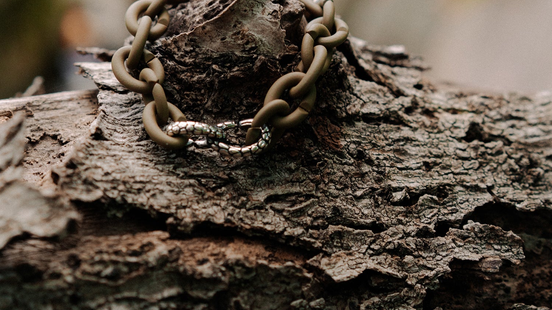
<question>Tell me the actual length of the silver serpent link @ column 219, row 136. (Unit: centimetres) No need to be exact.</question>
<answer>3 cm.</answer>
